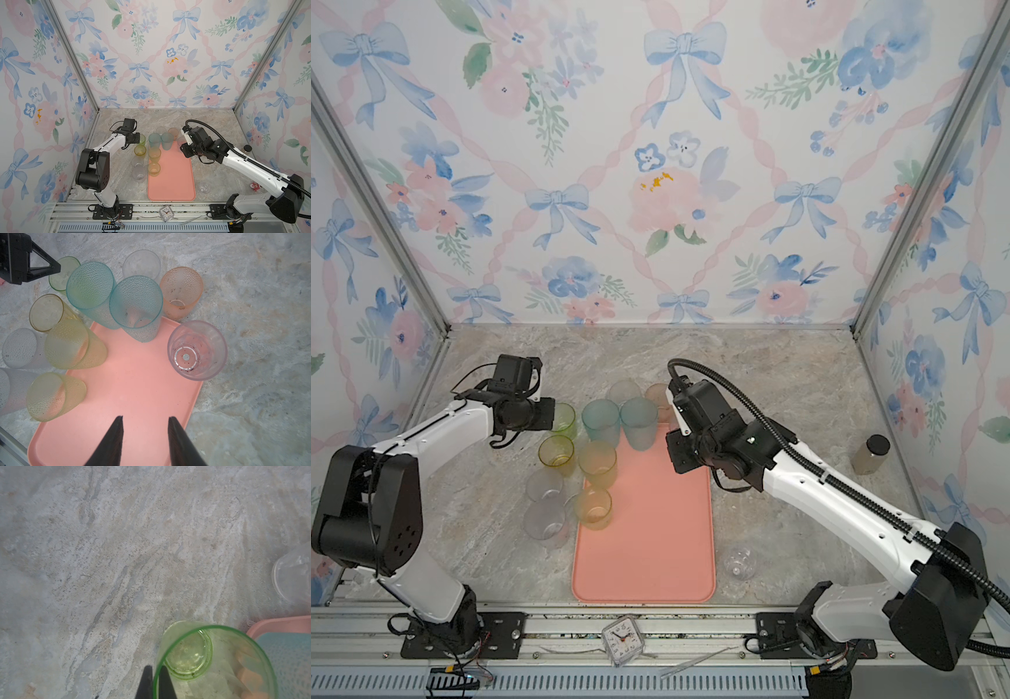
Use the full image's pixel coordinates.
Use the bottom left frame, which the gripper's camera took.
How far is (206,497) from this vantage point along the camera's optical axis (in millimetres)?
187

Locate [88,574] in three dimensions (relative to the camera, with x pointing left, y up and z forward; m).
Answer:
(0.073, 0.008, 0.168)

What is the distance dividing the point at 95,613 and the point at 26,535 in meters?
0.109

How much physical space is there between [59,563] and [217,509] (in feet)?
0.631

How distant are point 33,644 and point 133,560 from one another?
0.429 feet

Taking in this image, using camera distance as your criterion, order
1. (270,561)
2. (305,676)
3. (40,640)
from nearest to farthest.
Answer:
1. (305,676)
2. (40,640)
3. (270,561)

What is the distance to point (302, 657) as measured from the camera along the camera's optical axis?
0.348 feet

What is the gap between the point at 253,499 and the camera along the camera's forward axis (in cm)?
19.0

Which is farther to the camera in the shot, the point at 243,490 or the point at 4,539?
the point at 243,490

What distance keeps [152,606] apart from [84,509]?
0.127 m

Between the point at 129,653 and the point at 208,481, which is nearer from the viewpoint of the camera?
the point at 129,653

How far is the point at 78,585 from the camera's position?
166 mm

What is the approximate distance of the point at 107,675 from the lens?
0.517 feet

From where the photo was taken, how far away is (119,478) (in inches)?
7.20

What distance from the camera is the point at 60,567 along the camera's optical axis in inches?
6.58

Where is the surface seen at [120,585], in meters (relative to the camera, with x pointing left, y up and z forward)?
(0.039, -0.004, 0.169)

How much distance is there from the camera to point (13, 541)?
0.549 feet
